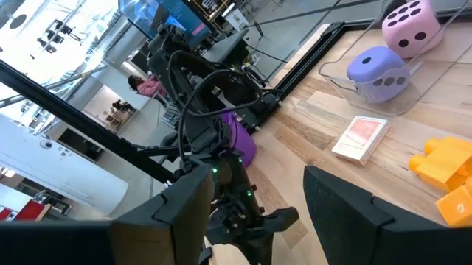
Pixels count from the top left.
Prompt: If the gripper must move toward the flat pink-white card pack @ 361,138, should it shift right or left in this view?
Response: Right

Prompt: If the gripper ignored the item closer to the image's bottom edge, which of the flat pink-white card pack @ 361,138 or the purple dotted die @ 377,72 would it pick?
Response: The purple dotted die

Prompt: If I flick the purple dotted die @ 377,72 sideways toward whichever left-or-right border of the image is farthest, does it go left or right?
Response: Left

